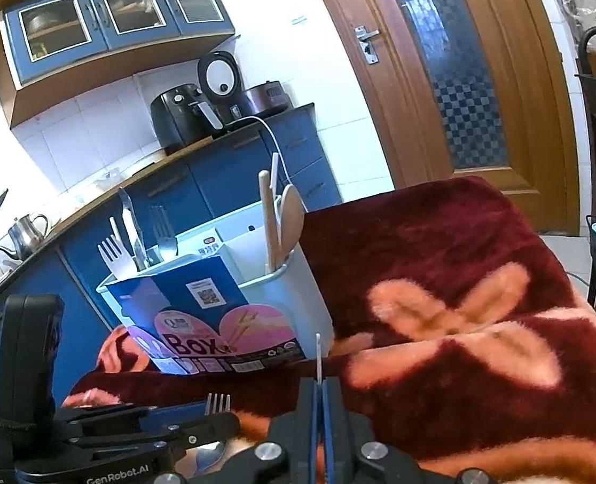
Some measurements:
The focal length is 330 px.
Operator: Please tell me the depth of pixel (258,339) as seen from the camera.
Robot: approximately 0.228 m
Operator: Which is the far one, pixel (425,238) or pixel (240,121)?
Robot: pixel (240,121)
Operator: Estimate how far from the lens pixel (195,380) is.
Robot: approximately 0.263 m
Operator: How far off is pixel (425,238) from pixel (172,383)?
Robot: approximately 0.292 m
Operator: Pixel (276,444) or pixel (326,94): which one is farther away from the camera?
Robot: pixel (326,94)
Operator: Not the pixel distance, the real one: how far is pixel (240,121) from pixel (276,444)?
Robot: approximately 1.335 m
